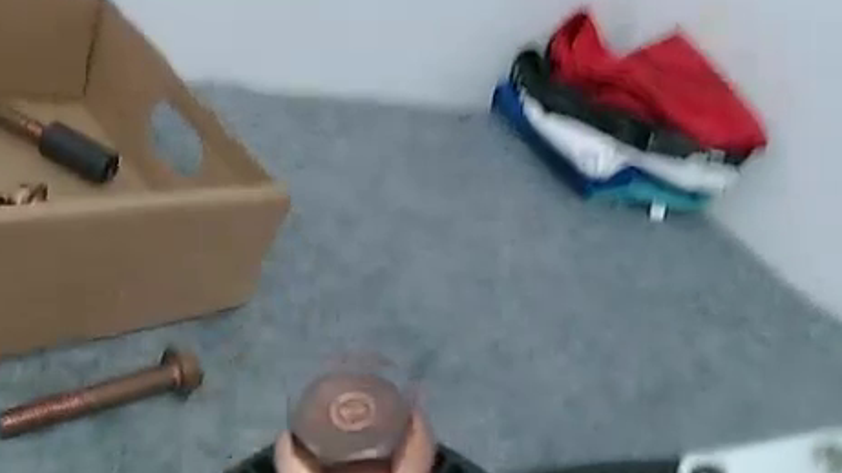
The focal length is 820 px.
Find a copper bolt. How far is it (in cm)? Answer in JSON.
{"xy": [178, 375], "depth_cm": 31.8}
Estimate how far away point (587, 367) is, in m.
0.457
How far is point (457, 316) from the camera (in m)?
0.445
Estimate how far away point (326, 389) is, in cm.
10.9
